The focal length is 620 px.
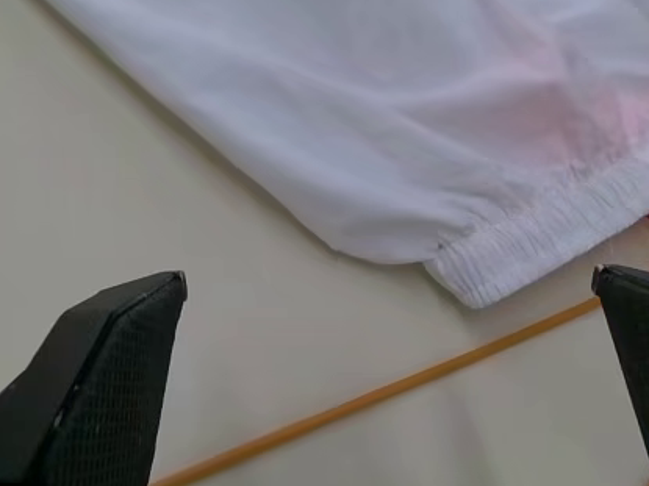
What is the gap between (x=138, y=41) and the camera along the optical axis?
0.764 feet

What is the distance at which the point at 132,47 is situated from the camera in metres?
0.23

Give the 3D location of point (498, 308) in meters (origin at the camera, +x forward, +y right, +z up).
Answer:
(0.242, 0.068, -0.026)

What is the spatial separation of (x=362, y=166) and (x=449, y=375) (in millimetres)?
85

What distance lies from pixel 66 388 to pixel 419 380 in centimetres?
17.4

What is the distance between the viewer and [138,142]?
23.0 centimetres

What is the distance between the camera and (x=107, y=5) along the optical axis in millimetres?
237

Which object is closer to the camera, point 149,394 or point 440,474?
point 149,394

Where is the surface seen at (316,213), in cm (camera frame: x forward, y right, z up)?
(22.9, -0.3, 1.1)

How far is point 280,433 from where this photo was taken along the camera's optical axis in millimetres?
203

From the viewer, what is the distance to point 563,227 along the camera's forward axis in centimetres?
24.7

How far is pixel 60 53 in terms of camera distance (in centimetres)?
23.8

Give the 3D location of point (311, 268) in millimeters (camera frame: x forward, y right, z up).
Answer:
(229, -4, -9)

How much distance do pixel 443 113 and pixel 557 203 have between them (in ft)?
0.20

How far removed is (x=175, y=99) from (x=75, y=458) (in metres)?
0.18

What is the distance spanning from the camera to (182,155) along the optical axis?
0.761ft

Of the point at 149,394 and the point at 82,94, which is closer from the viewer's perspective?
the point at 149,394

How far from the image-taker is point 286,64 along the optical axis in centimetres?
24.2

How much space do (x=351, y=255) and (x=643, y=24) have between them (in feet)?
0.65

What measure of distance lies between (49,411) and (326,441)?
0.16 metres

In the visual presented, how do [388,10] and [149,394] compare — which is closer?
[149,394]
